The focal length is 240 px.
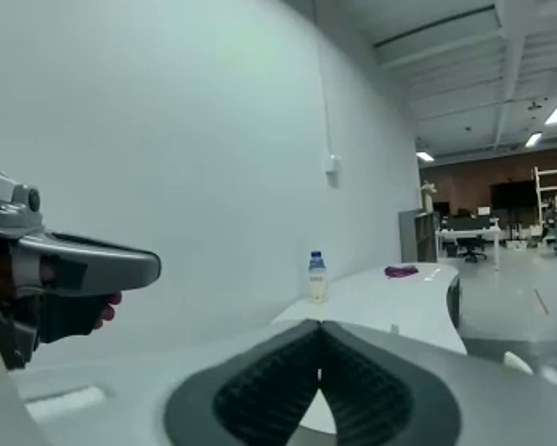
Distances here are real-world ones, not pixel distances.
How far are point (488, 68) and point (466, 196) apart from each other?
3.437 m

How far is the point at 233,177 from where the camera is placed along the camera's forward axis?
79.8cm

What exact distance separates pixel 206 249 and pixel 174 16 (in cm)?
75.3

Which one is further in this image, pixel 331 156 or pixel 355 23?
pixel 355 23

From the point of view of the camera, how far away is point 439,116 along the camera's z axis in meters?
3.217

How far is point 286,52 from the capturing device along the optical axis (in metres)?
0.976

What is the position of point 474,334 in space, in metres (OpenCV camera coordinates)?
(1.850, 1.155, 1.803)

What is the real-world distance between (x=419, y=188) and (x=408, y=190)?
0.541 m

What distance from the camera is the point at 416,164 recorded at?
2.455 metres

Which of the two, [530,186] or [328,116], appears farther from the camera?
[530,186]

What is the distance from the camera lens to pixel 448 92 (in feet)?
8.087

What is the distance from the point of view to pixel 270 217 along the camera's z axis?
904 millimetres

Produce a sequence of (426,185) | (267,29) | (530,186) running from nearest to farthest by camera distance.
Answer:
1. (267,29)
2. (426,185)
3. (530,186)

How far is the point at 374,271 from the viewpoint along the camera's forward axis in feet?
4.081

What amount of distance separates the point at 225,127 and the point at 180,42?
1.041 ft

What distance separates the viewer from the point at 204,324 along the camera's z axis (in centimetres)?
70.9

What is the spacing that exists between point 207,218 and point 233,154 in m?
0.232

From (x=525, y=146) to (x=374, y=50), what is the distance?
181.36 inches

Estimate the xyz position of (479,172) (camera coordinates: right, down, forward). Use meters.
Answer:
(4.404, -1.065, 4.153)

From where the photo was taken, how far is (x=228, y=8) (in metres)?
0.749

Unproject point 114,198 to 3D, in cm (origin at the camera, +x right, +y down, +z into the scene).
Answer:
(-40.7, -5.4, 55.8)

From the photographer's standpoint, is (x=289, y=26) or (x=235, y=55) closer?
(x=235, y=55)

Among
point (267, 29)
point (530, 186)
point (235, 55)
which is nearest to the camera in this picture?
point (235, 55)
